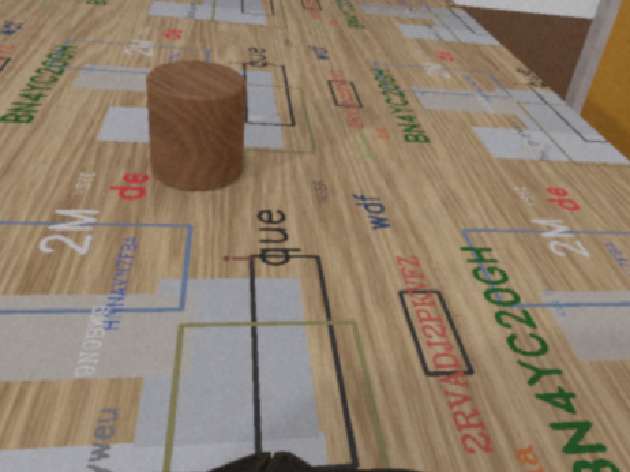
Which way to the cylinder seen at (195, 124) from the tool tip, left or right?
left

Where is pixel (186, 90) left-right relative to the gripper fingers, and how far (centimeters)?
left 5.4

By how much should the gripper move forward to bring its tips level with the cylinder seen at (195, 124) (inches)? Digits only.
5.1

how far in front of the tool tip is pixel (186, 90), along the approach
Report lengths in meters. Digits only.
0.128

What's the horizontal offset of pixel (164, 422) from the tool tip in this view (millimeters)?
left 39

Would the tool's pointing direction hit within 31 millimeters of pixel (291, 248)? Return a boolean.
false

